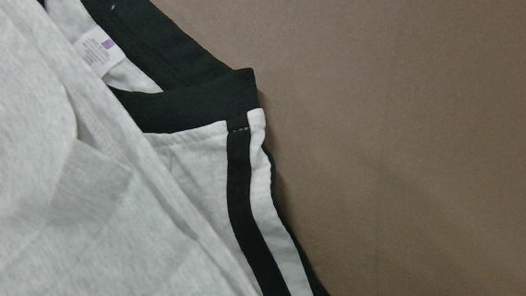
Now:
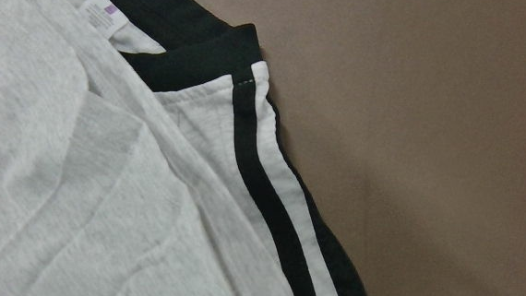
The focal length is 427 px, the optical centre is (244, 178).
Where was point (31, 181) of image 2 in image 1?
[16, 220]
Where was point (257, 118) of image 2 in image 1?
[252, 168]
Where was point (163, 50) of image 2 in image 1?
[159, 89]
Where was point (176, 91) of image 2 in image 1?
[169, 134]
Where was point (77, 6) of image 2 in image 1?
[74, 41]
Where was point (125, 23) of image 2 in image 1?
[122, 59]
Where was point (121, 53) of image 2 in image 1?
[115, 91]
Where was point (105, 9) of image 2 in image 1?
[102, 44]
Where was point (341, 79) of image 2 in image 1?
[343, 130]
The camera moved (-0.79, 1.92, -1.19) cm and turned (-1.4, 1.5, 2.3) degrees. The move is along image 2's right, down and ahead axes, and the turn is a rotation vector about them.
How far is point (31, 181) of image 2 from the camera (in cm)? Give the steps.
Match in image 1: (16, 220)
Lens distortion: small
With the camera's turn undone = (16, 220) rotated by (1.4, -1.5, -2.3) degrees = (4, 219)
Parallax in y = 219 - 181 = 38 px
Pixels from centre = 219 - 178 = 41 px
Depth = (focal length * move down - pixels from centre * move ahead) / parallax = (427 * 1.92 - 41 * (-1.19)) / 38 = (819.84 - (-48.79)) / 38 = 868.63 / 38 = 22.9 cm
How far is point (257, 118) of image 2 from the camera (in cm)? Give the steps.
Match in image 1: (252, 168)
Lens distortion: small
With the camera's turn undone = (252, 168) rotated by (1.4, -1.5, -2.3) degrees = (240, 157)
Parallax in y = 157 - 118 = 39 px
Pixels from centre = 157 - 178 = -21 px
Depth = (focal length * move down - pixels from centre * move ahead) / parallax = (427 * 1.92 - (-21) * (-1.19)) / 39 = (819.84 - 24.99) / 39 = 794.85 / 39 = 20.4 cm
